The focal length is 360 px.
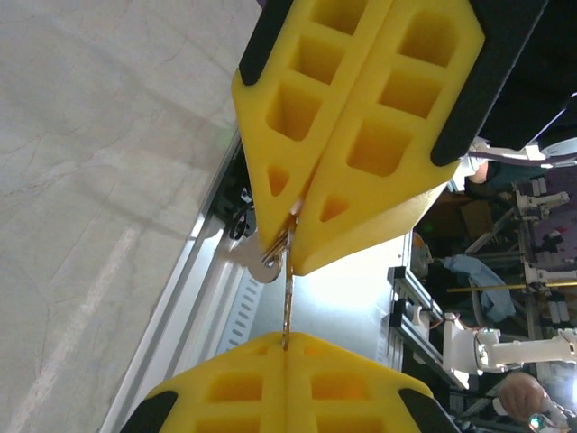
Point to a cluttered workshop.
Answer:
(504, 271)

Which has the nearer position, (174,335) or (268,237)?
(268,237)

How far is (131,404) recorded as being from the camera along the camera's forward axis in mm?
310

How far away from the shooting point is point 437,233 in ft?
10.76

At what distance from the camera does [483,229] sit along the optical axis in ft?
10.86

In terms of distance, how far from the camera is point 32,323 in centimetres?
26.4

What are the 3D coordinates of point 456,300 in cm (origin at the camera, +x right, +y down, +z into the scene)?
(92.9, 44.6, 188.5)

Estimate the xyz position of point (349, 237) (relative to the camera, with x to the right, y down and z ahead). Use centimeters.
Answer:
(1.4, 0.4, 7.6)

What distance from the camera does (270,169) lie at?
0.252 ft

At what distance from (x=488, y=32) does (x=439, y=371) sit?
1.00 meters

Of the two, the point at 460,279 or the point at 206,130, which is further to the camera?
the point at 460,279

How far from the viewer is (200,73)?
437mm

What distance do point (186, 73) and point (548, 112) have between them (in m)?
0.39

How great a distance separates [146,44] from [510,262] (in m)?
3.67

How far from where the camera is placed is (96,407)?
0.29m

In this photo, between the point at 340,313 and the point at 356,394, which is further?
the point at 340,313

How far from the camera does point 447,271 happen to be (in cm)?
197.0

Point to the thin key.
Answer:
(288, 298)

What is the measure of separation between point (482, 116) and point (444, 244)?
352.5 centimetres
